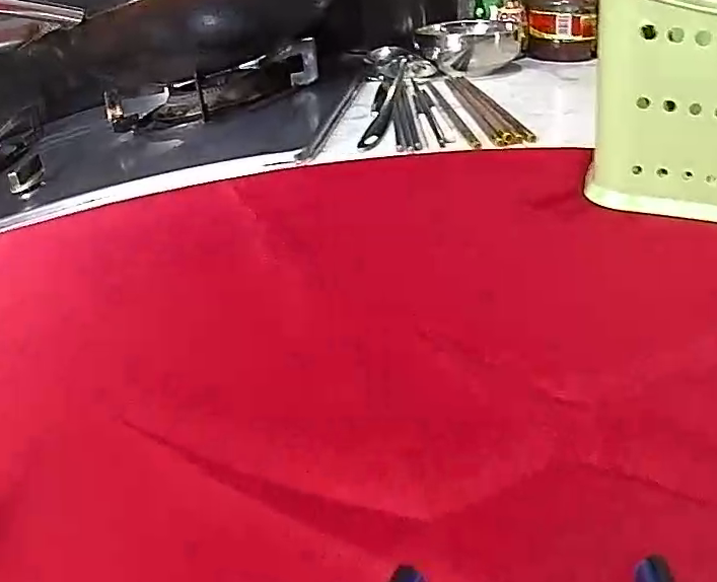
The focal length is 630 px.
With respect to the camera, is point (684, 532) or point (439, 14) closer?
point (684, 532)

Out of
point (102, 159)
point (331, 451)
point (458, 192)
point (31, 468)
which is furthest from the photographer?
point (102, 159)

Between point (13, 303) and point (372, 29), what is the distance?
23.91 inches

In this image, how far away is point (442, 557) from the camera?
167 millimetres

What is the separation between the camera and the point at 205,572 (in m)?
0.178

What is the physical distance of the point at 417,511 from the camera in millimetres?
183

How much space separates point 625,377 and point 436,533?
0.098 m

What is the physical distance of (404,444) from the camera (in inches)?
8.20

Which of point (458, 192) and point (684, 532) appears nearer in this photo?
point (684, 532)

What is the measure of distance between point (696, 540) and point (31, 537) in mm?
234

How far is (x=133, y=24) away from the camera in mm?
497

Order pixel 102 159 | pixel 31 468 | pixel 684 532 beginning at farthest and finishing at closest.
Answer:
pixel 102 159 → pixel 31 468 → pixel 684 532

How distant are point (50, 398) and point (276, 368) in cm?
12.0

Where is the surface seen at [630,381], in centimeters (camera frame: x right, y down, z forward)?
(10.0, 3.2, 21.5)

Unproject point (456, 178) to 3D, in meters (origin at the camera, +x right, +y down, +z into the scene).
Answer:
(0.060, -0.073, 0.397)

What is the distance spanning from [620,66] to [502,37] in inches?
16.23

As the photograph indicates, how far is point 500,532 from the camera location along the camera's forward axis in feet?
0.558

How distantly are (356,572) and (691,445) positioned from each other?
0.119 m

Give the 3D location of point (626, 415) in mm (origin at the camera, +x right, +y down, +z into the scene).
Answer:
(93, 42, 201)

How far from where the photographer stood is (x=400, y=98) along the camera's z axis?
1.975 ft

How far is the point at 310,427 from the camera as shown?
224mm

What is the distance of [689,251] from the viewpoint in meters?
0.289

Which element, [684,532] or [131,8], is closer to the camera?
[684,532]
